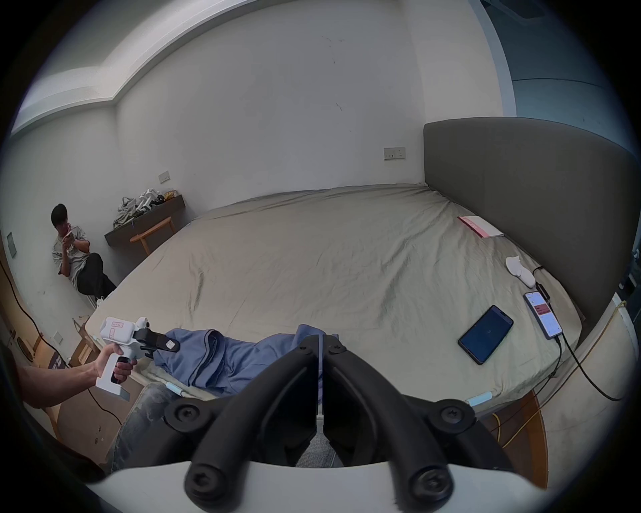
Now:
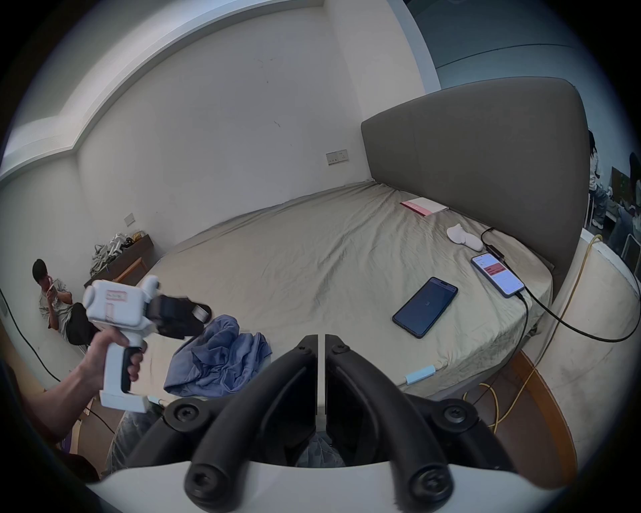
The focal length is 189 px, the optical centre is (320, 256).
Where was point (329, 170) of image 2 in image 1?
[383, 165]
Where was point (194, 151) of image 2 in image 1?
[245, 118]
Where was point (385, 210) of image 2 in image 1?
[444, 221]
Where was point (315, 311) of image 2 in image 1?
[382, 319]
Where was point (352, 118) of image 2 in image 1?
[415, 117]
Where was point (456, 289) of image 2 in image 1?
[512, 321]
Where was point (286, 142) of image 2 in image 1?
[346, 127]
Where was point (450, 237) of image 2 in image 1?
[507, 268]
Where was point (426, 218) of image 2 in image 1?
[484, 241]
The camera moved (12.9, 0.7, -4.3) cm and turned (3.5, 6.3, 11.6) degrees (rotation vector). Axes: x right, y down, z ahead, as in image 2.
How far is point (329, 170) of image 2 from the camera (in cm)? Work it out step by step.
Same point in image 1: (383, 165)
Lens distortion: too large to triangulate
Estimated depth ~ 144.7 cm
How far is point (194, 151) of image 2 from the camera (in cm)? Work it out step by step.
Same point in image 1: (245, 118)
Lens distortion: too large to triangulate
Estimated depth ~ 117.7 cm
